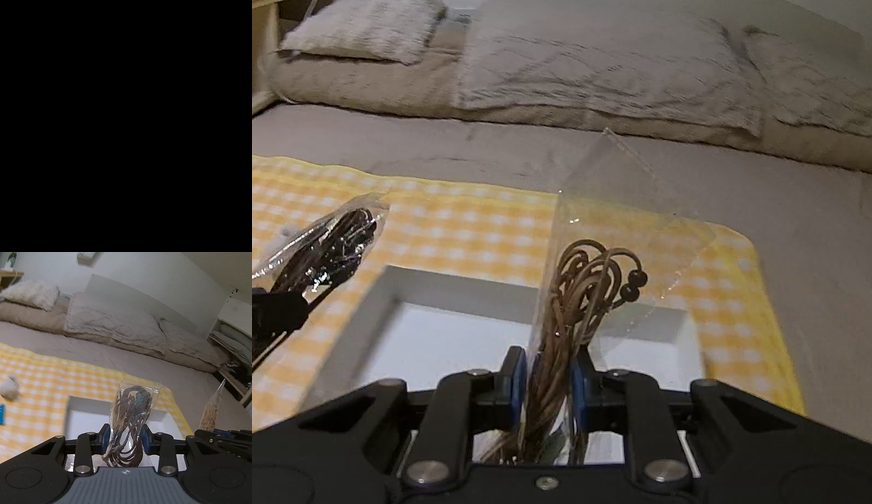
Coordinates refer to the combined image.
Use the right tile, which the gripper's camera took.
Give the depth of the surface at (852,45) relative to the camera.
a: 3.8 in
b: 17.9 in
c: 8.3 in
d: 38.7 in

d: 38.7 in

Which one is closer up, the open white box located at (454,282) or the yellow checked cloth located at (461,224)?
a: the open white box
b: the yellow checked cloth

a: the open white box

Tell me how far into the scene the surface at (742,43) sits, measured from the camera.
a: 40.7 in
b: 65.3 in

a: 40.7 in

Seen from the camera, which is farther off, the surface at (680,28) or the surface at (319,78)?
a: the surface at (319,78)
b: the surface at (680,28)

b: the surface at (680,28)

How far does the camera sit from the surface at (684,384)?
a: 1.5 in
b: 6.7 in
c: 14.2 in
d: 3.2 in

c: 14.2 in

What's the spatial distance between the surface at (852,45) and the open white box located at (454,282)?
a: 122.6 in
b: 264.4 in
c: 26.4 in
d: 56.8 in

d: 56.8 in

